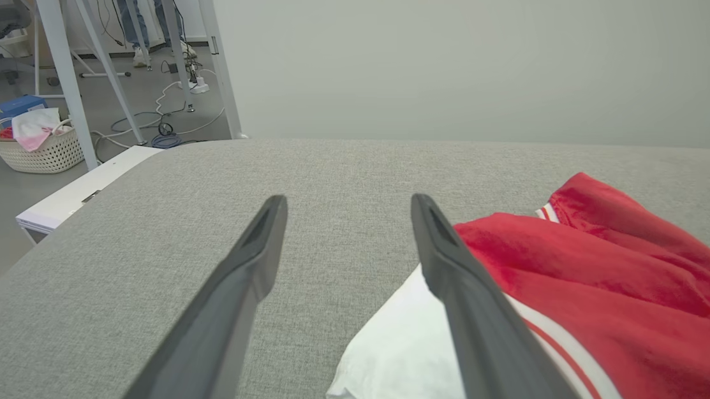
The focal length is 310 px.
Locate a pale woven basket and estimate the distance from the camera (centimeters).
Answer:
(43, 150), 96.9 centimeters

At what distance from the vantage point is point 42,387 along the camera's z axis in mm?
172

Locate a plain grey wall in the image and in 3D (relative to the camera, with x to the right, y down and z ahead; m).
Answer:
(470,48), at (0.211, -0.278, 0.564)

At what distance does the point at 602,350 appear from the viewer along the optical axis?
0.526 ft

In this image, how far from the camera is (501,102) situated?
62.3cm

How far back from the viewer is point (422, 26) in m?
0.545

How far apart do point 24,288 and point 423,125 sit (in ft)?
2.121

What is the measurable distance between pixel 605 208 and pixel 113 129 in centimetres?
173.8

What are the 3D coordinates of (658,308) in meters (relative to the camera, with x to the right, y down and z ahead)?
(0.156, 0.056, 0.164)

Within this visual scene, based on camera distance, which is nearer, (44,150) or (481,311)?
(481,311)

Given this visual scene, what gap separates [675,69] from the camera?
0.562 meters

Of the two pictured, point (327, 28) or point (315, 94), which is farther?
point (315, 94)

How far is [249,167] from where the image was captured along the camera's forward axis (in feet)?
1.199

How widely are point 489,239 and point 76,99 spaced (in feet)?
3.765

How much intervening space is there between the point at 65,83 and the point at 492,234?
114.6 cm

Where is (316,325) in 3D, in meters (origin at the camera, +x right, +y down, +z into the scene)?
(-0.025, 0.082, 0.205)

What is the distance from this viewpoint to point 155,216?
29.6cm

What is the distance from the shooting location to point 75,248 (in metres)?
0.269

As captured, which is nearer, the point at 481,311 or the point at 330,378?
the point at 481,311
